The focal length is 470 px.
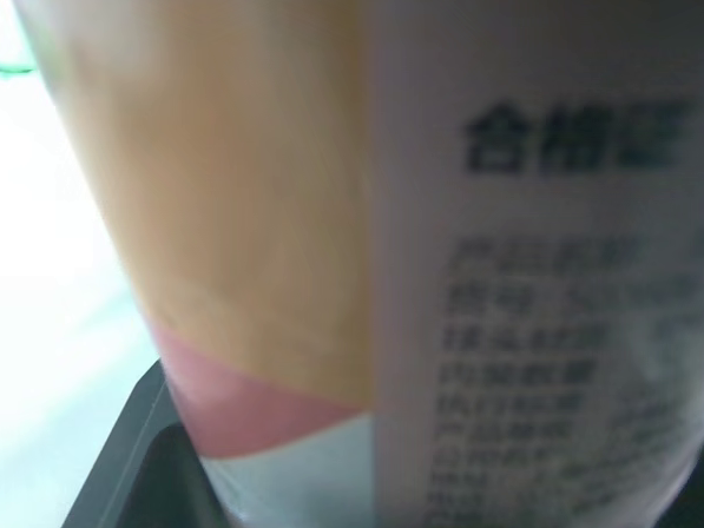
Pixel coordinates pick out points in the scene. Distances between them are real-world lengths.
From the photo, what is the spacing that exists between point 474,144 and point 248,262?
2.7cm

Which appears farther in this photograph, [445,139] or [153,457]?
[153,457]

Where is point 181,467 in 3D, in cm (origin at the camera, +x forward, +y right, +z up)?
(6.9, -2.5, -3.0)

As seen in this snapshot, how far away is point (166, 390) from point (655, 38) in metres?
0.07

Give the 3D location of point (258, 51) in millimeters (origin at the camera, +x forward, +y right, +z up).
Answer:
(43, -9, 20)

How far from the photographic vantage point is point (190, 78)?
1.79 inches

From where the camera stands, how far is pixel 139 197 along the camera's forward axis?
5.4 centimetres

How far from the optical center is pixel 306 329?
2.07 inches

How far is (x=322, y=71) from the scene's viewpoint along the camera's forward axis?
42mm

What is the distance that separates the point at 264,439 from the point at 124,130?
42 mm

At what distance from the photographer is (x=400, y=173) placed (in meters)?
0.04

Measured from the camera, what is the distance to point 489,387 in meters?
0.05

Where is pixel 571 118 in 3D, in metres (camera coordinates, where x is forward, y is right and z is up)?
(0.042, 0.020, 0.013)

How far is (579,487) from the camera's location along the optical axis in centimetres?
6.0

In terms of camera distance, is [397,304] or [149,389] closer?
[397,304]

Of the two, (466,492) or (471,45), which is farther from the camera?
(466,492)

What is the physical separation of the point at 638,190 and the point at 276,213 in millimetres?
36

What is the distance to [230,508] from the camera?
73 mm

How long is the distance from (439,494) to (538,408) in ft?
0.06

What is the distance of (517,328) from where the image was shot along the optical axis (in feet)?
0.16

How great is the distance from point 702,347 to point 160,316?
67 millimetres
